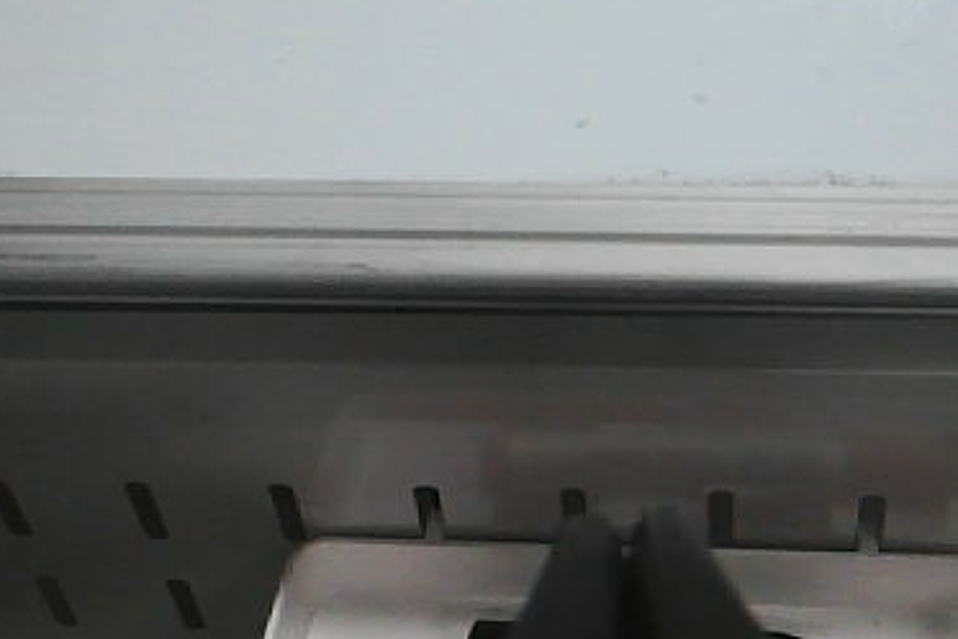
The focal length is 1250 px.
[INFO] vertical gripper jog to the white tray @ (373,614) in wrist frame: down: 6 inches
[INFO] the white tray @ (373,614) offset from gripper (L/R): left: 3 inches
[INFO] the white tray @ (373,614) depth along approach from fingertips: 8 inches
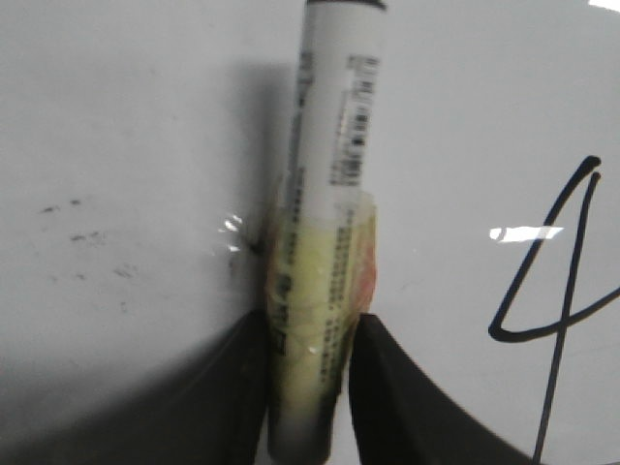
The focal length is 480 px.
[INFO] vertical gripper jog to the whiteboard @ (145,110) in wrist frame: up: 2 inches
